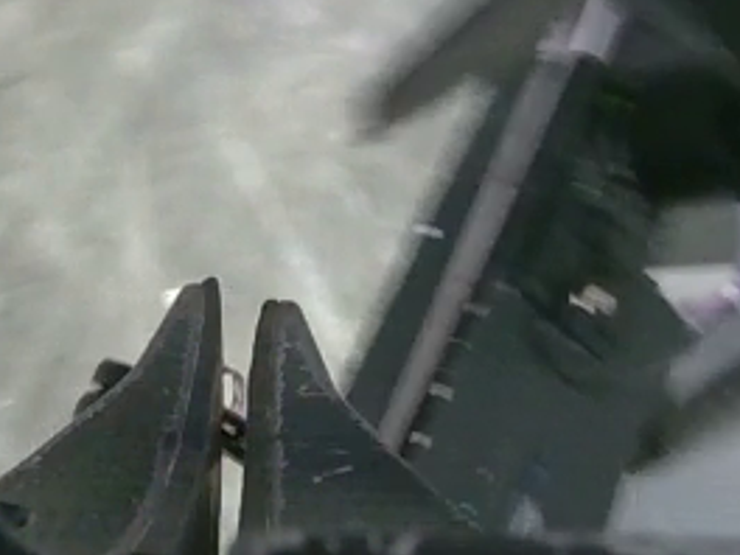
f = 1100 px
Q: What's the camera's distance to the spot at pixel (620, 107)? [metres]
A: Roughly 0.491 metres.
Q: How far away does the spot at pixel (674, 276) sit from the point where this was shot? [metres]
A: Roughly 0.521 metres.
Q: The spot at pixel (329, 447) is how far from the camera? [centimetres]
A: Roughly 9.4 centimetres.
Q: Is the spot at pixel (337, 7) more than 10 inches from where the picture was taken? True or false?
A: True.
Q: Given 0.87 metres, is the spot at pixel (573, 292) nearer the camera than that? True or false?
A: True.
